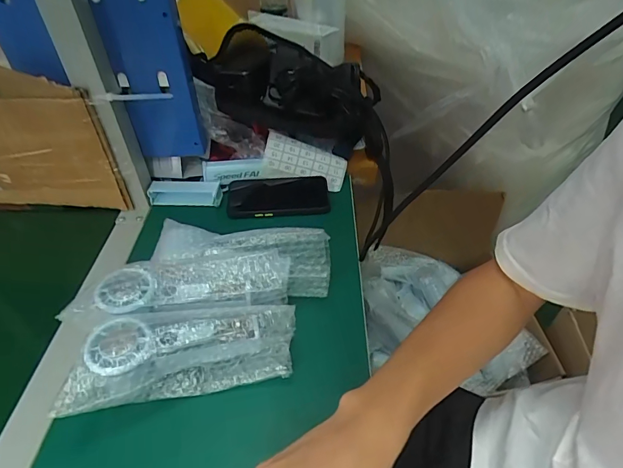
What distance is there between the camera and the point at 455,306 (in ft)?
1.20

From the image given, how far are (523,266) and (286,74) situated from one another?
415mm

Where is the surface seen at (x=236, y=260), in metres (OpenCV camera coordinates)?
(-0.076, 0.027, 0.413)

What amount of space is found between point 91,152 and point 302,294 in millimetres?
326

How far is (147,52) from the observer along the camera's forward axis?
50.3 cm

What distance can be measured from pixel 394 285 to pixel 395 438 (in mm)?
736

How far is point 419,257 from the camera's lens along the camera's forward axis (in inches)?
40.13

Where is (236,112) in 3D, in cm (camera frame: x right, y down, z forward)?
(-11.5, -18.6, 62.0)

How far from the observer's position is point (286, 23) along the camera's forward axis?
801 millimetres

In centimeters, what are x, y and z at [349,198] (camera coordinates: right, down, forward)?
(5.7, -5.3, 60.9)

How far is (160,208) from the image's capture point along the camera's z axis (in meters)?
0.59

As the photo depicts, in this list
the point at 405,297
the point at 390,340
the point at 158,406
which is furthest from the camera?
the point at 405,297

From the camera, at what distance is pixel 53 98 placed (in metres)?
0.47

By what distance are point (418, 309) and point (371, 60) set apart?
59.0cm

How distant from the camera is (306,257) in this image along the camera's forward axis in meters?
0.43

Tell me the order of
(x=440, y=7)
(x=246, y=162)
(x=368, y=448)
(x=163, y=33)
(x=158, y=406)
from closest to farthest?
(x=368, y=448), (x=158, y=406), (x=163, y=33), (x=246, y=162), (x=440, y=7)

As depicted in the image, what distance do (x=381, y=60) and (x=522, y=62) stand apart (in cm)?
37.6

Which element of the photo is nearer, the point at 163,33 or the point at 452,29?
the point at 163,33

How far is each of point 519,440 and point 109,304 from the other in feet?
1.35

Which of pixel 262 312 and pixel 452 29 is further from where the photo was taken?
pixel 452 29

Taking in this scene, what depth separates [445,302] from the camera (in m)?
0.38

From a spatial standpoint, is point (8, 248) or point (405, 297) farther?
point (405, 297)

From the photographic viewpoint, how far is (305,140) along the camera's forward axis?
24.98 inches
